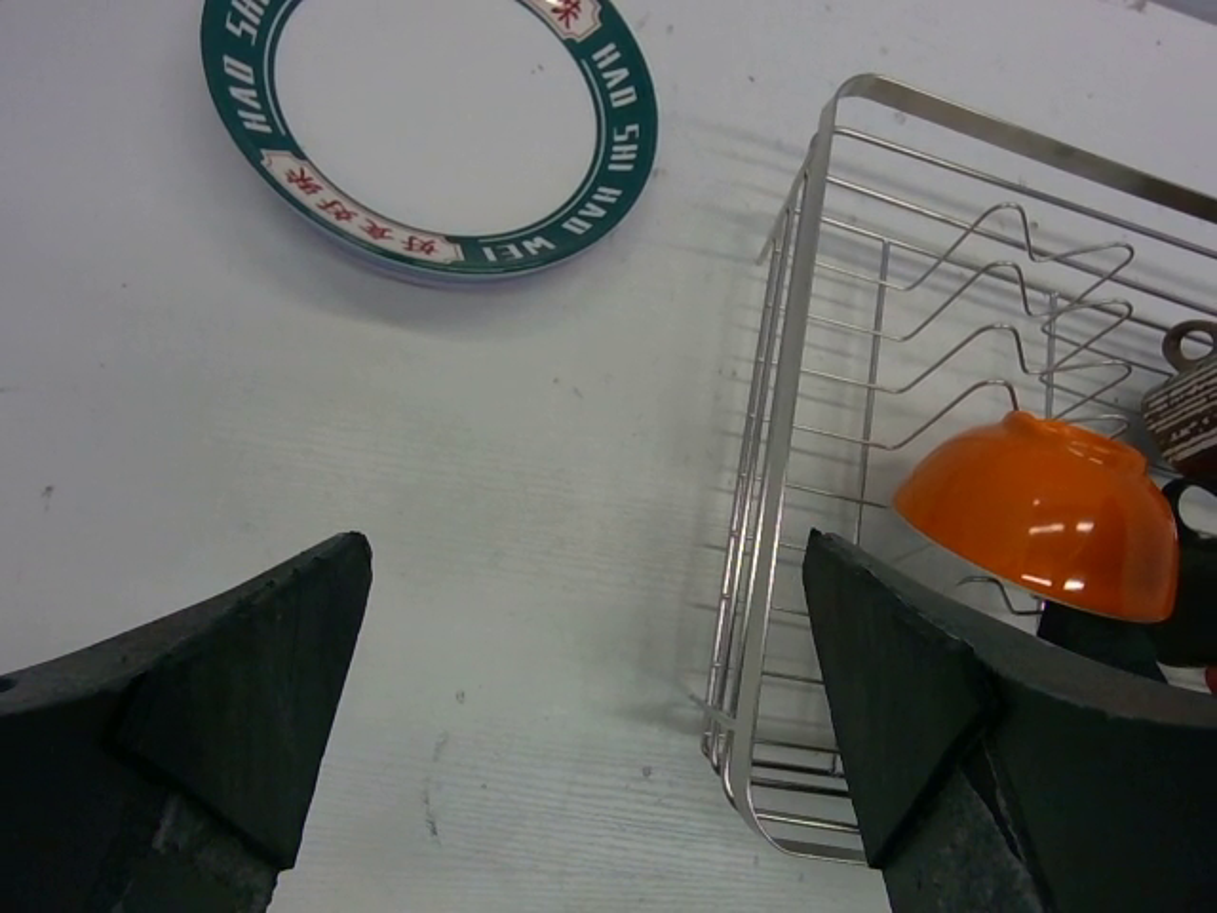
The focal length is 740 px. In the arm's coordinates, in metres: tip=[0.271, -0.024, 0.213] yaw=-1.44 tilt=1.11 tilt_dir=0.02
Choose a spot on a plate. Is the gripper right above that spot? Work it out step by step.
Plate: pixel (428, 134)
Going straight down, the gripper lands at: (497, 626)
Offset right in the image ≈ -0.045 m
Offset up in the image ≈ 0.222 m
Image right, in the arm's axes = (cos(yaw), sin(yaw)) = (cos(-1.44), sin(-1.44)) = (0.130, -0.991)
Image up, in the arm's axes = (-sin(yaw), cos(yaw)) = (0.991, 0.130)
Move = offset right × image right + offset up × image up = -0.045 × (0.130, -0.991) + 0.222 × (0.991, 0.130) = (0.214, 0.073) m
Goal = tip + move = (0.271, -0.024) + (0.214, 0.073) = (0.485, 0.049) m
Distance to move = √(0.214² + 0.073²) = 0.226 m
Lined up (within 0.02 m)? 0.226 ≥ 0.02, so no
